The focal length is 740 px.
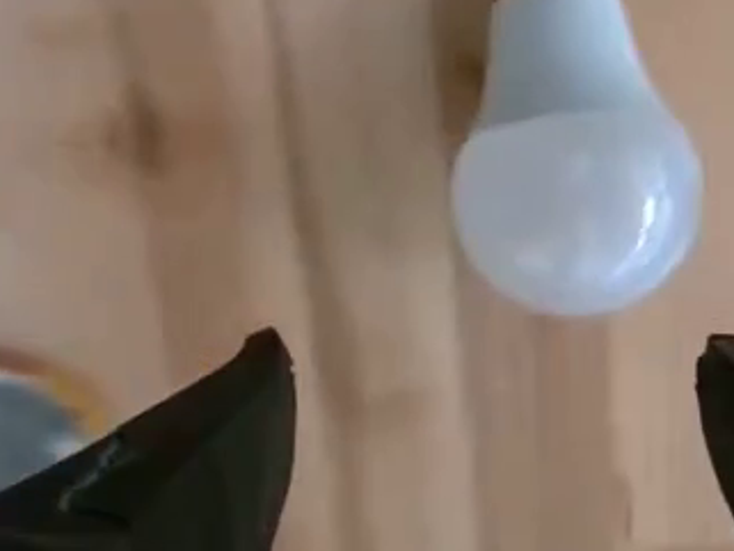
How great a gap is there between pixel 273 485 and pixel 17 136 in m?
0.156

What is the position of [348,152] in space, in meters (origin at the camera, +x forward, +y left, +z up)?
(0.205, 0.004, 0.034)

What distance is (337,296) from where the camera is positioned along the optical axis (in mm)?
217

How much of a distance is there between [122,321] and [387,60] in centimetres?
10.7

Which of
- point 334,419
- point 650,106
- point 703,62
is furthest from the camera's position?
point 334,419

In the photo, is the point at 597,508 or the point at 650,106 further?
the point at 597,508

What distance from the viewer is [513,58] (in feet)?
0.530

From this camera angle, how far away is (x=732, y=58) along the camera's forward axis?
19.1 centimetres

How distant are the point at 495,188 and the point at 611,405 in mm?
99

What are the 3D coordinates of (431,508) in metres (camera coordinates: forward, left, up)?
(0.235, -0.021, -0.073)

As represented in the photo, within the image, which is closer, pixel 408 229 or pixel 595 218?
pixel 595 218

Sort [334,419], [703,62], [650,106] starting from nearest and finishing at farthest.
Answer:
[650,106], [703,62], [334,419]

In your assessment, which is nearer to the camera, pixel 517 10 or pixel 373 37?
pixel 517 10

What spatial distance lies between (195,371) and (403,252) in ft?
0.235

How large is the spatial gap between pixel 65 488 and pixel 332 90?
15.1 cm

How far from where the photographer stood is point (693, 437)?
224 mm

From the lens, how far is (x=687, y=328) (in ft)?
0.701

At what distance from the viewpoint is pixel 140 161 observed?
0.209 metres

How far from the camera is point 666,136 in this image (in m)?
0.148

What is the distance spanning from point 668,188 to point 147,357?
15.4cm

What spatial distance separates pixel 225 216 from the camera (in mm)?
212

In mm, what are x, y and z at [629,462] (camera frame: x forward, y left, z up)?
(227, -82, -58)

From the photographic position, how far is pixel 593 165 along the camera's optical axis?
0.489 feet
